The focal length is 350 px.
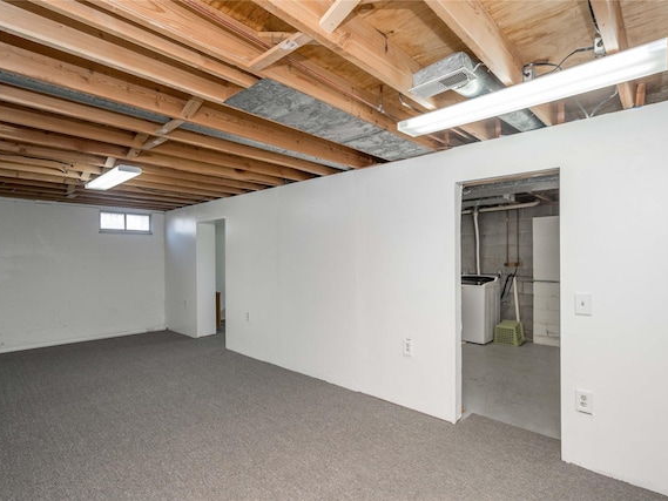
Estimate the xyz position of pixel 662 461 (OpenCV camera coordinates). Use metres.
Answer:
(1.89, 1.21, 1.95)

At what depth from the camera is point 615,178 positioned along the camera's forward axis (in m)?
2.11

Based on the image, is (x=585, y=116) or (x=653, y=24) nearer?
(x=653, y=24)

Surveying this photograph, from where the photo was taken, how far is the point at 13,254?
5435 mm

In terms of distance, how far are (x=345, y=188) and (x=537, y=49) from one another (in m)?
2.18

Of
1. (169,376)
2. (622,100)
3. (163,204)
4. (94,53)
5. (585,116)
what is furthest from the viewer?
(163,204)

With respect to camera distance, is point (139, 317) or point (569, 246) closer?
point (569, 246)

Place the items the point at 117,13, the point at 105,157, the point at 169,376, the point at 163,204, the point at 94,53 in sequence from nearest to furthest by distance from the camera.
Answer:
1. the point at 117,13
2. the point at 94,53
3. the point at 105,157
4. the point at 169,376
5. the point at 163,204

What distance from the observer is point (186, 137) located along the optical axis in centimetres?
273

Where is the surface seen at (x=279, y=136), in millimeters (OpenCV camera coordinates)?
(-436, -925, 2849)

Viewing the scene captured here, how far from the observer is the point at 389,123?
8.06 feet

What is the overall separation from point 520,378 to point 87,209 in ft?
22.9

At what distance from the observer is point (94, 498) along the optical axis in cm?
204

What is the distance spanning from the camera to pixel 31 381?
4007mm

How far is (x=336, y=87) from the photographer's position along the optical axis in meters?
2.00

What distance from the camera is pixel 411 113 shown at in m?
2.43

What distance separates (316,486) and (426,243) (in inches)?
77.1

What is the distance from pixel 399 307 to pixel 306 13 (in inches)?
97.0

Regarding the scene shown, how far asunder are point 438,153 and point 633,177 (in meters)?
1.32

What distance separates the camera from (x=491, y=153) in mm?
2618

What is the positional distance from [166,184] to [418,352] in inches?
142

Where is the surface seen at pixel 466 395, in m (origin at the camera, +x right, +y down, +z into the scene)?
(1.30, 1.42, 3.37)
